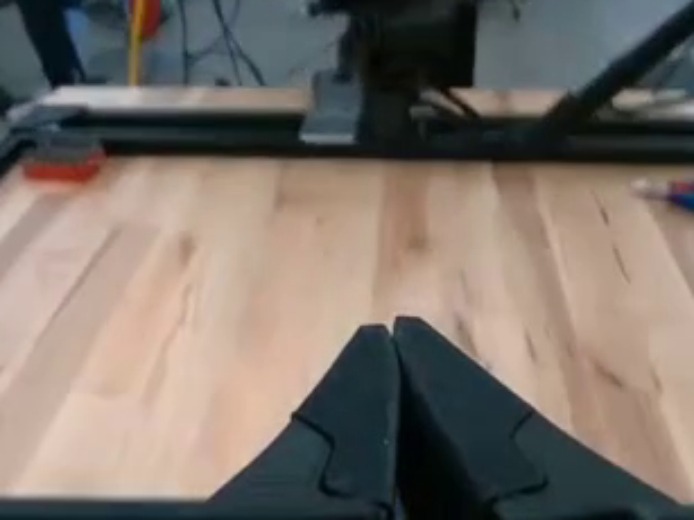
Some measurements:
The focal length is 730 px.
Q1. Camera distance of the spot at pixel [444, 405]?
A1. The spot at pixel [444, 405] sits about 77 millimeters away.

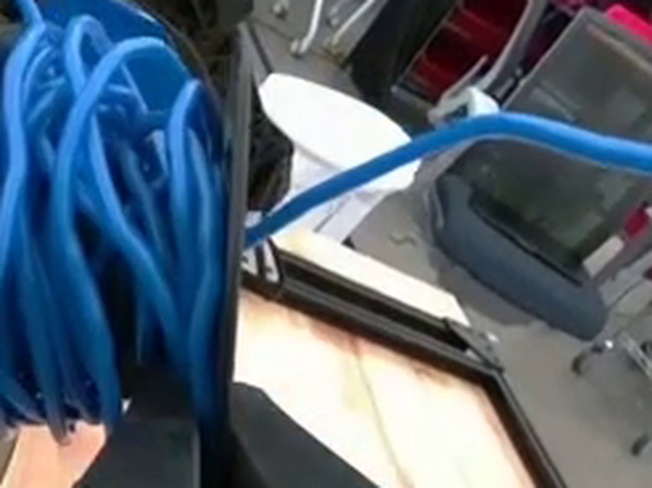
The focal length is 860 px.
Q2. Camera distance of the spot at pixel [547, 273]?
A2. The spot at pixel [547, 273] sits about 2429 millimeters away.

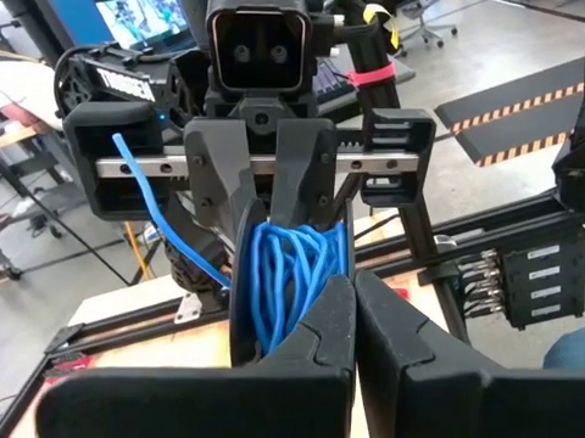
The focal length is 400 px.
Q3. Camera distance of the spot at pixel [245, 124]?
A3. The spot at pixel [245, 124] sits about 200 millimeters away.

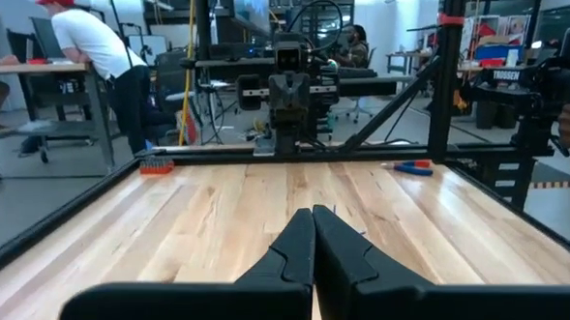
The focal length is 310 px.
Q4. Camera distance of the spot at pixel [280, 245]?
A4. The spot at pixel [280, 245] sits about 72 millimeters away.

